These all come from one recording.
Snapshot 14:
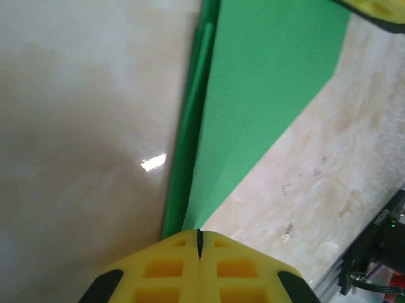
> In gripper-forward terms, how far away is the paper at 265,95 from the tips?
3.9 centimetres
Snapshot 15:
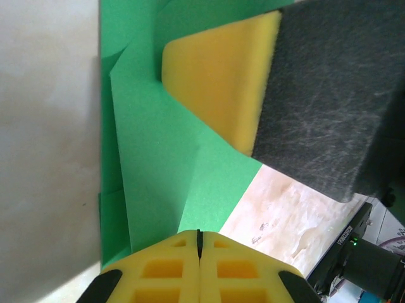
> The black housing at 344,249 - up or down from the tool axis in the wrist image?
down
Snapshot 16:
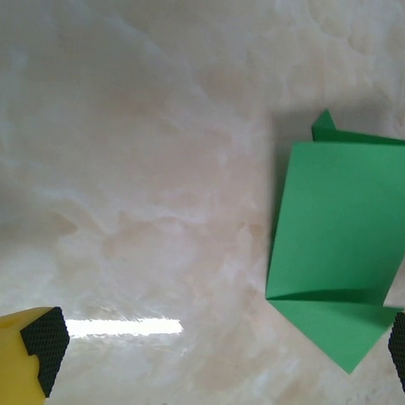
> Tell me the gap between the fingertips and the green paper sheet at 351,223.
12.0 centimetres
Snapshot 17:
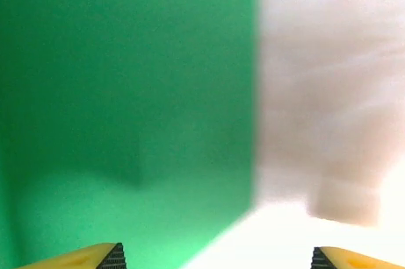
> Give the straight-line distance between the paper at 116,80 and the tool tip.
6.1 centimetres
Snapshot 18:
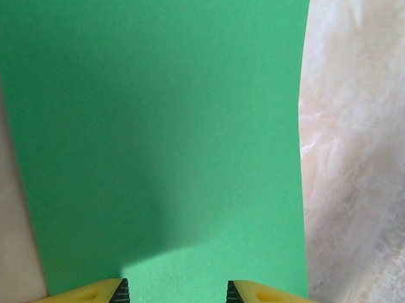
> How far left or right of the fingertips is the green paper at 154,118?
left 0.6 centimetres
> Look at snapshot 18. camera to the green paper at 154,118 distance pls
8.3 centimetres
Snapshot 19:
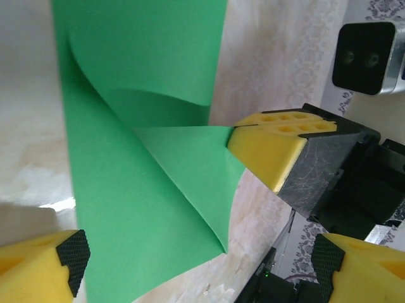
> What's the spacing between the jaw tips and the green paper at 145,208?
5.1 centimetres
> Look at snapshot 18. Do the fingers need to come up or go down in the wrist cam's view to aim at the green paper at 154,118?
up
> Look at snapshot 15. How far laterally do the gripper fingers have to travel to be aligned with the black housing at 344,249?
right 20.1 centimetres
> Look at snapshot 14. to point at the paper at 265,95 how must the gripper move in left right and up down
right 2.8 centimetres, up 4.8 centimetres
